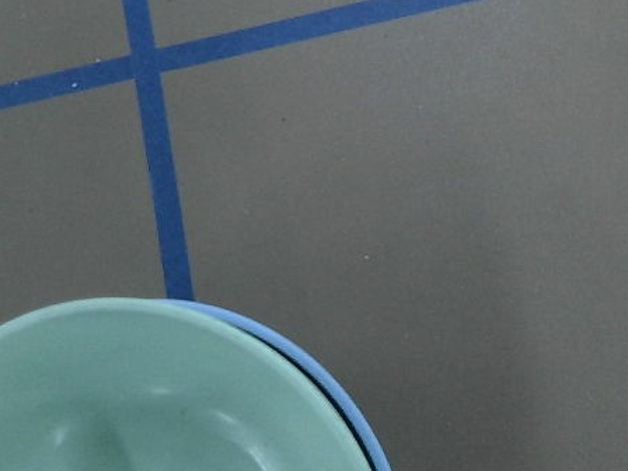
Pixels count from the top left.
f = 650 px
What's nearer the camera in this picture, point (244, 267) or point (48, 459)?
point (48, 459)

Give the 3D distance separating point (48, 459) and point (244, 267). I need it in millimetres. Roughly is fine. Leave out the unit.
87

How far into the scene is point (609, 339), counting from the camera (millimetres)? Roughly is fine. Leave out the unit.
218

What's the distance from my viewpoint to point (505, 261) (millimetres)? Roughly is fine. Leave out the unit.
225

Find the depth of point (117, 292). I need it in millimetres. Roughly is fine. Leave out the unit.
240

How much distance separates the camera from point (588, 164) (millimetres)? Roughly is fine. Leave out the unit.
227

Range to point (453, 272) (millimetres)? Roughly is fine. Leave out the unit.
227

